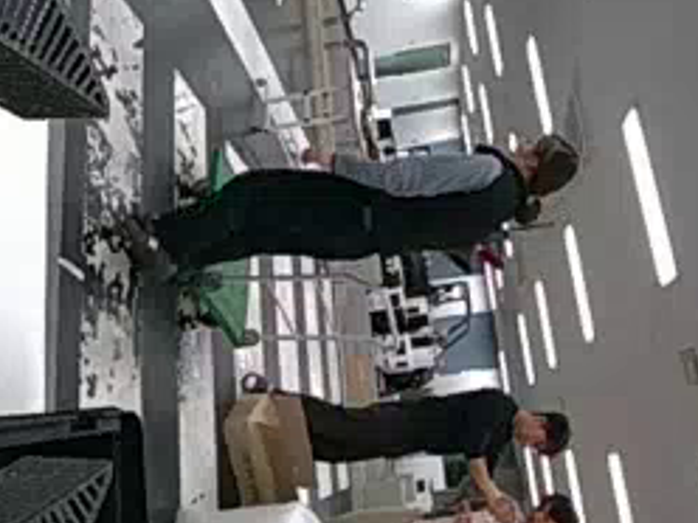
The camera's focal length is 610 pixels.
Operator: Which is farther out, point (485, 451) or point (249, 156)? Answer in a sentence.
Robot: Of point (485, 451) and point (249, 156), the camera is farther from point (249, 156).
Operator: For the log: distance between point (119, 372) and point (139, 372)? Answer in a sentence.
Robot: In the real scene, point (119, 372) and point (139, 372) are separated by 0.14 m, point to point.
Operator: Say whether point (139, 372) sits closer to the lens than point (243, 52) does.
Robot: Yes
